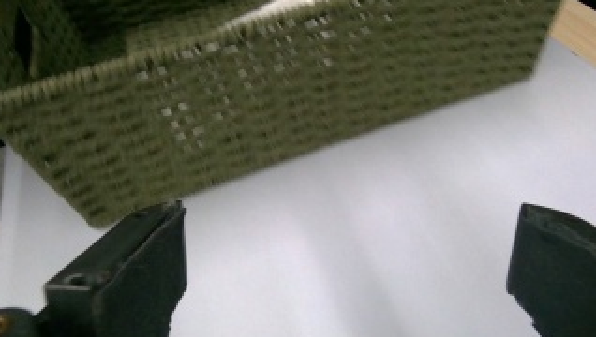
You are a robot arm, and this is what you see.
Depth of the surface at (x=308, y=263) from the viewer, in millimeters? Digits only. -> 263
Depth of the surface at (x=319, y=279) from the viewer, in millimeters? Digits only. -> 254
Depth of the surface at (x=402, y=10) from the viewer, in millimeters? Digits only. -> 259
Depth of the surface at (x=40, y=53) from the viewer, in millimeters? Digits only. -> 325
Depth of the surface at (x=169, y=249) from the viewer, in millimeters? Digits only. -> 84
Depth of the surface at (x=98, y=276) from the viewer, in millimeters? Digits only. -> 63
